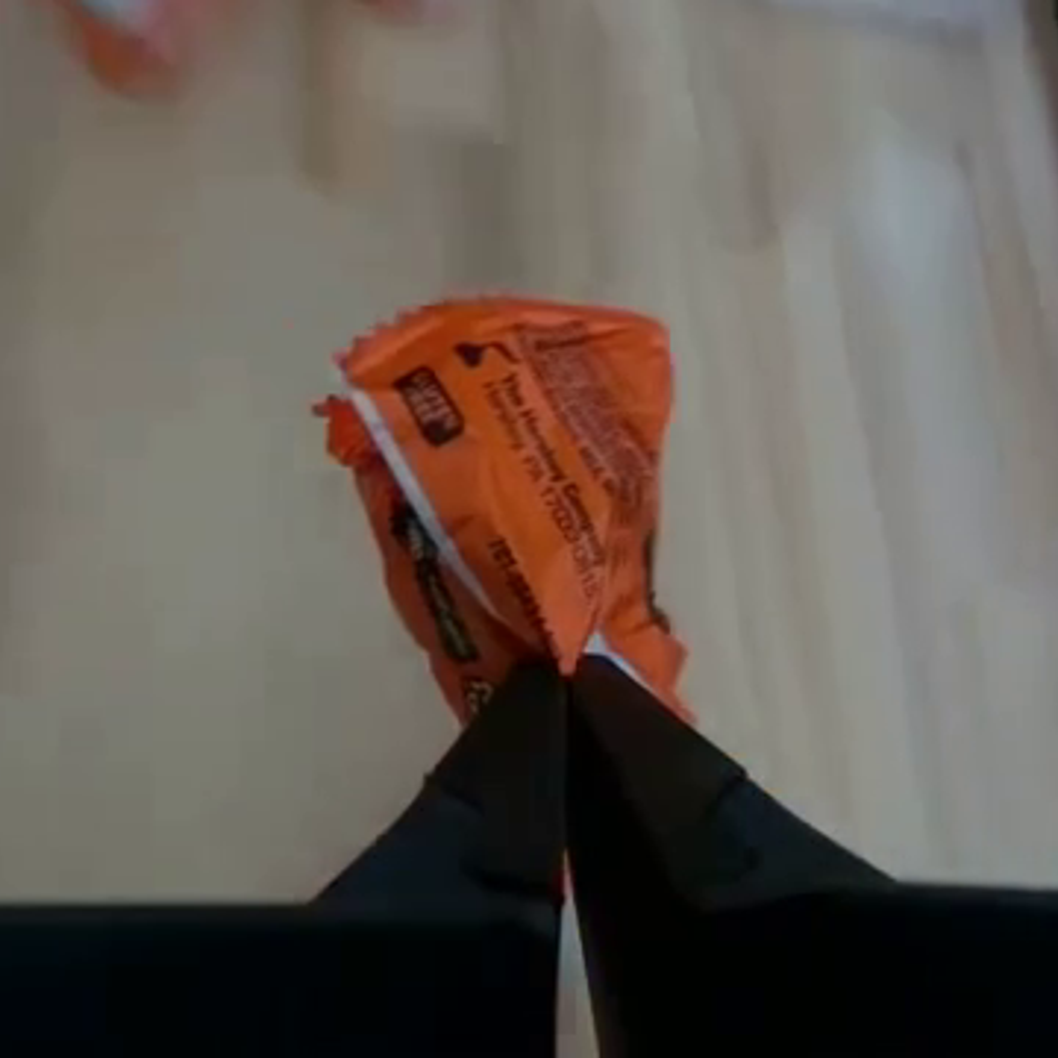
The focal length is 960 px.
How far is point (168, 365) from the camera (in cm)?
24.8
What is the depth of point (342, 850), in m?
0.232
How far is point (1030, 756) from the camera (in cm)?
30.0
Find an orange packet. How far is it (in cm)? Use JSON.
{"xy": [498, 415], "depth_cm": 10.6}
